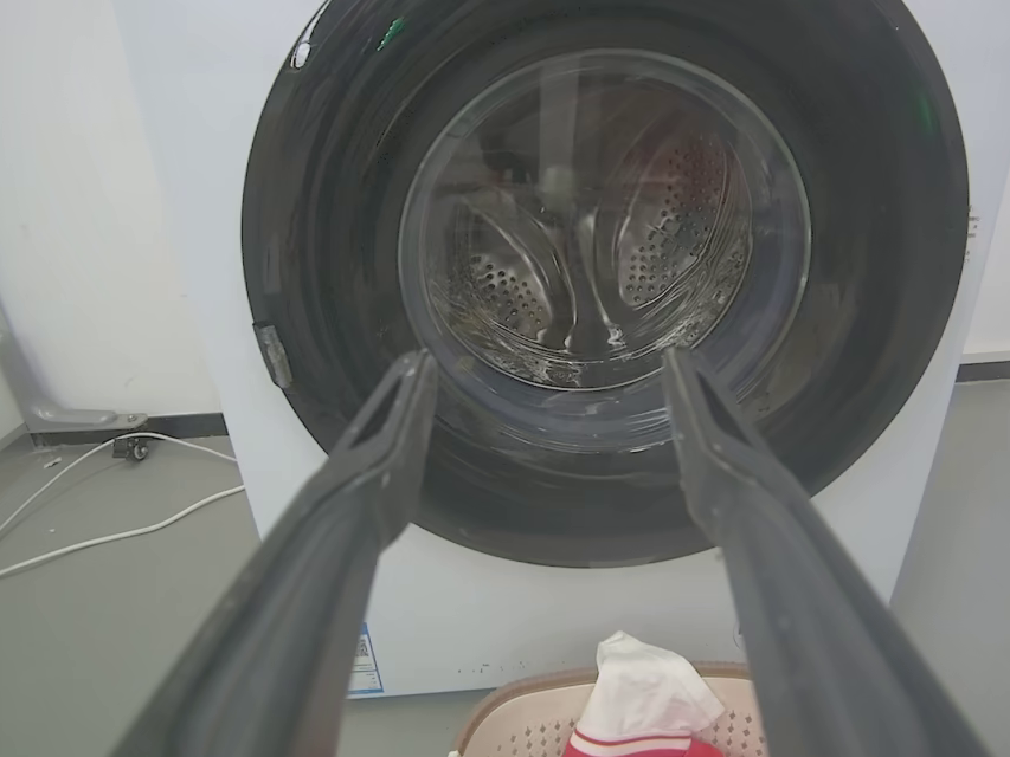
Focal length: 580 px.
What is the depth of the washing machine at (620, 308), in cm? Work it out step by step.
Real span ≈ 59.8 cm
Endpoints: (195, 308), (970, 308)
Apparent span = 970 - 195 = 775 px
Depth = focal length × real span / apparent span = 580 × 59.8 / 775 = 44.8 cm
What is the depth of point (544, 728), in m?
0.49
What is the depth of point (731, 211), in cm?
45.2
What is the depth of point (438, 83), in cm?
36.3
